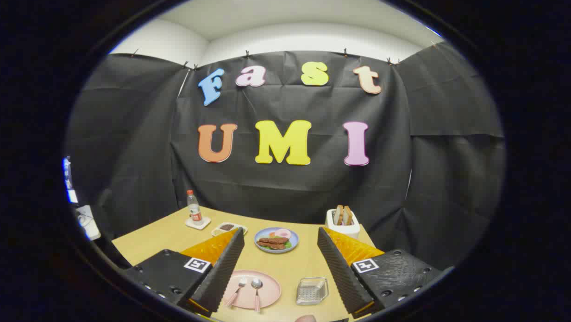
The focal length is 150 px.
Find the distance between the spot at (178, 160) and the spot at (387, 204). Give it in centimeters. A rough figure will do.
My estimate is 166 cm.
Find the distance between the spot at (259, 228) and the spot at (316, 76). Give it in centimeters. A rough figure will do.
My estimate is 111 cm.
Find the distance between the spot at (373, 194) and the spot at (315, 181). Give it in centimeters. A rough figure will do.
My estimate is 40 cm.
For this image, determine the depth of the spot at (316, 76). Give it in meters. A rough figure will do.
Roughly 0.84 m.
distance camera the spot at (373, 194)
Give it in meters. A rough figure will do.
It's roughly 0.82 m from the lens.
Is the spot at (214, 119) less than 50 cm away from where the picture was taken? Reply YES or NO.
NO
